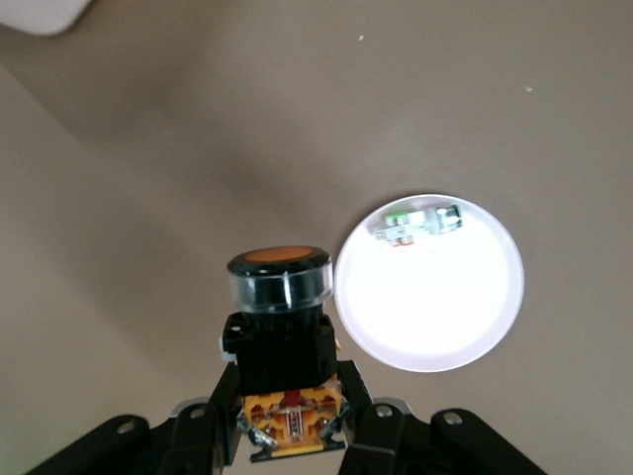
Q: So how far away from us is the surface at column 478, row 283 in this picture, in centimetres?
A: Approximately 39.3 cm.
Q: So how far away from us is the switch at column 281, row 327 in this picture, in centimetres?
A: Approximately 12.0 cm.
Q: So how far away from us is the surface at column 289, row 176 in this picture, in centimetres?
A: Approximately 39.6 cm.
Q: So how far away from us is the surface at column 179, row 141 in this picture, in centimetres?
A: Approximately 40.0 cm.
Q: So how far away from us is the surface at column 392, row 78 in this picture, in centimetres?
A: Approximately 37.2 cm.
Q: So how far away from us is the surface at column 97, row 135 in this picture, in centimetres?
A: Approximately 40.6 cm.
